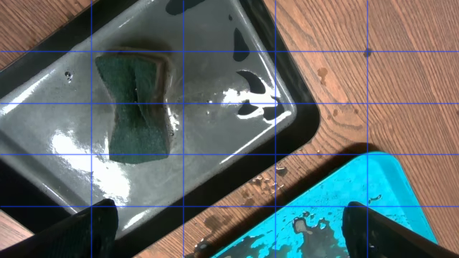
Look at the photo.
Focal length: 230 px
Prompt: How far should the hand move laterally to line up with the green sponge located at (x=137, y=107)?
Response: Left: 75mm.

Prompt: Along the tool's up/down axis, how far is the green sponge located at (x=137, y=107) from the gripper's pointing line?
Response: Up: 5mm.

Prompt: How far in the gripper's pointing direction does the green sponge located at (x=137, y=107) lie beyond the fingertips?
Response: Approximately 107mm.

